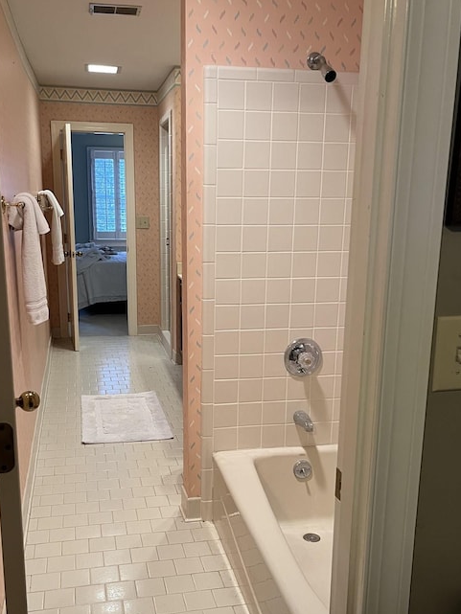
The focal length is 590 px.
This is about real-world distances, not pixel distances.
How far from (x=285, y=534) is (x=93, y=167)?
26.3ft

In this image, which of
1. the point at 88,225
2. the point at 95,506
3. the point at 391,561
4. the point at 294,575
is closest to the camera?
the point at 391,561

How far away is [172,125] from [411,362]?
4729mm

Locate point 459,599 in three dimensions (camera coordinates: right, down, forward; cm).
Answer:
(41, 52, 105)

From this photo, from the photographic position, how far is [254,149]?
2.47m

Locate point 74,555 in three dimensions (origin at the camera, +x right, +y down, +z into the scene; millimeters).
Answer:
(-654, 1039, 2400)

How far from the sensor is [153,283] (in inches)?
255

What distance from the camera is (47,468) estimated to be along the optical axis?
3194 mm

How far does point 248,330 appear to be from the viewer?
2.58 meters

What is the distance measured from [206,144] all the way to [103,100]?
4018 millimetres

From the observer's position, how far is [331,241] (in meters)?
2.60

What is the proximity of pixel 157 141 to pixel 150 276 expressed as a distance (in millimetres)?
1400

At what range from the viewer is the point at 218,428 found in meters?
2.62

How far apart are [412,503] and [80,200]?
9.13 m

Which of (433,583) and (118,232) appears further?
(118,232)

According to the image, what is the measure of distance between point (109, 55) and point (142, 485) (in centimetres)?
329

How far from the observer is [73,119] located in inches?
236

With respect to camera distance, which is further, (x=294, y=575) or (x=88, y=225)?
(x=88, y=225)

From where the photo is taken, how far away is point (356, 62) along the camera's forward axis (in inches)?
99.1

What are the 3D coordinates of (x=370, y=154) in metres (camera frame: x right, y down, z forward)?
(0.21, -0.23, 0.94)

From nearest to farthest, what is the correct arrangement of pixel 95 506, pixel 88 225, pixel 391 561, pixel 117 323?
pixel 391 561 < pixel 95 506 < pixel 117 323 < pixel 88 225

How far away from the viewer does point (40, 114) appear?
5871 millimetres

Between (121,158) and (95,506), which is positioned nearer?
(95,506)
